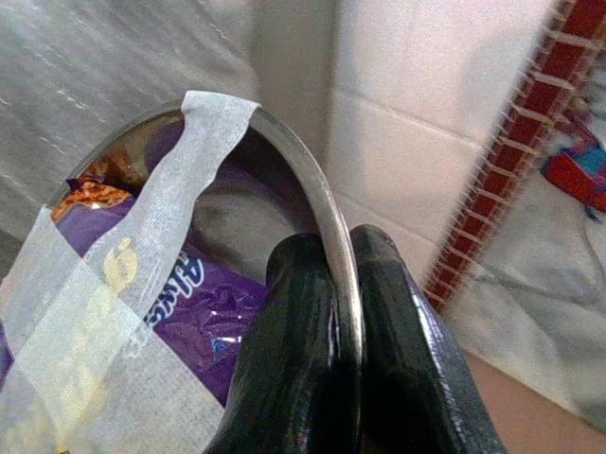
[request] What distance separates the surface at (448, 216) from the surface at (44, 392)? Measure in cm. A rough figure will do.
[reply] approximately 70 cm
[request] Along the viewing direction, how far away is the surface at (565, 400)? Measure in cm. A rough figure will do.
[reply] approximately 79 cm
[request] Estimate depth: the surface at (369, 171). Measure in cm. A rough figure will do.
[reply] approximately 77 cm
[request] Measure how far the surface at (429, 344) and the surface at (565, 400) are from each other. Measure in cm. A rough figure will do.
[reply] approximately 97 cm
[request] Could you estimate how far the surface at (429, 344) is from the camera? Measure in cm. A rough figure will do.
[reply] approximately 6 cm
